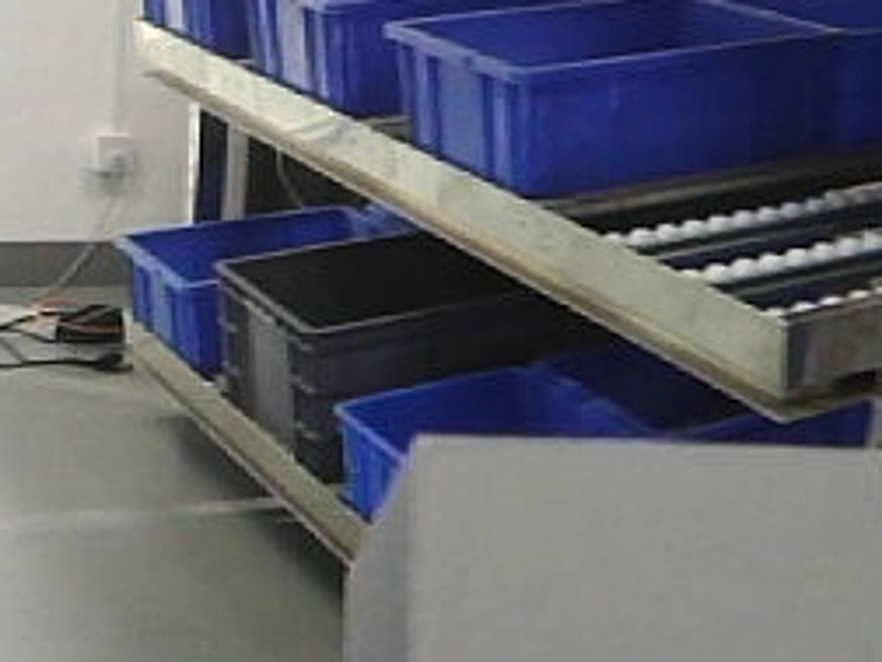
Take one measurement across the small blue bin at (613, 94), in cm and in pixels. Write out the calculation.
Real size ≈ 51.3 cm
Endpoints: (412, 115), (826, 72)
Size in pixels = sqrt((826 - 412)^2 + (115 - 72)^2) = 416 px
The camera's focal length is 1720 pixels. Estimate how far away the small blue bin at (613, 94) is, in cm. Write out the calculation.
Depth = focal length * real size / size in pixels = 1720 * 51.3 / 416 = 212.1 cm
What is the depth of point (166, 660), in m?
2.44
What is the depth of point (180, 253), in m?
3.06
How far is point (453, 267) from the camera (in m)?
2.82
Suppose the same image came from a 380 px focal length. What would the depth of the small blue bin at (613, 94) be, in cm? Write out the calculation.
Depth = focal length * real size / size in pixels = 380 * 51.3 / 416 = 46.9 cm
